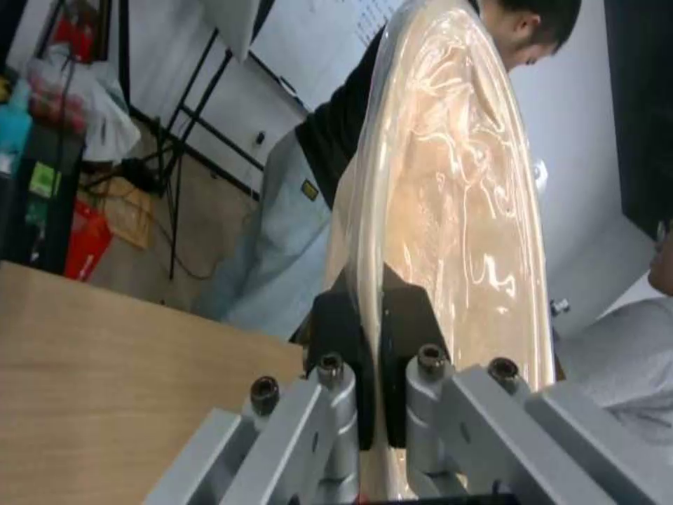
How far away does the point at (456,197) sit from the point where this was shot? In cm, please. Just the number.
19
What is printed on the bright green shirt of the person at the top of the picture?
The shirt is black, not green.
I want to know how far the spot at (177,64) is from the camera. In cm, please. Just the number.
238
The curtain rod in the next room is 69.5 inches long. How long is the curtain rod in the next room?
The curtain rod in the next room is 69.5 inches long.
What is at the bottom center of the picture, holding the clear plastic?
A metal gripper with black fingertips
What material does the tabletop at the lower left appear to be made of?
Wood
Could you tell me how far apart the spot at (427,200) and the point at (456,197) really are? In cm, please. Just the number.
2
